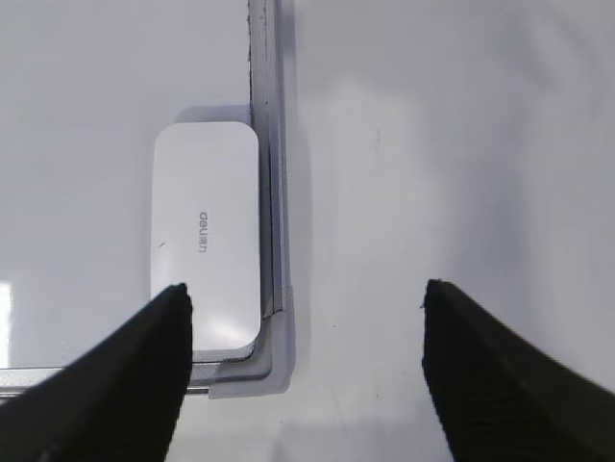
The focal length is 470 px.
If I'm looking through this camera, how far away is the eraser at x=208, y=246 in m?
0.265
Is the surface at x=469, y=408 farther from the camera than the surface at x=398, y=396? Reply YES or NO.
NO
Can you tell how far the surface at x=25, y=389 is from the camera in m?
0.287
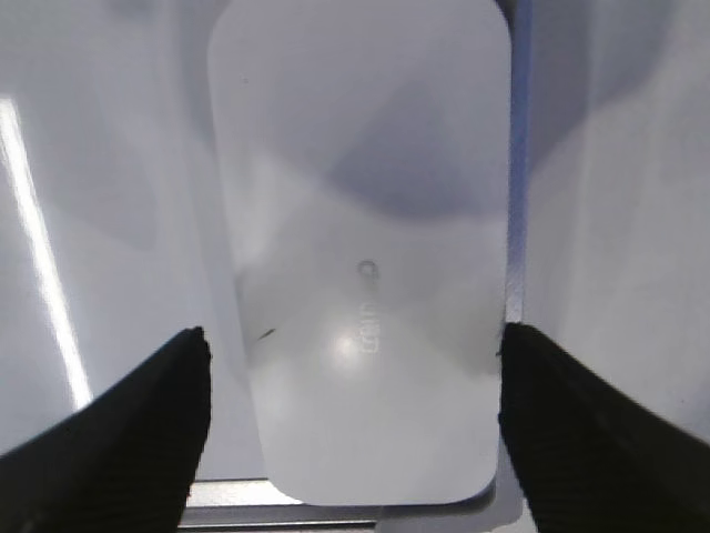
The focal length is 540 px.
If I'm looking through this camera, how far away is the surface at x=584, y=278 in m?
0.165
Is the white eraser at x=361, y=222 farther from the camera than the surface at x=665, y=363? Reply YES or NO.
NO
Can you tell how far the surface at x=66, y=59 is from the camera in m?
0.139
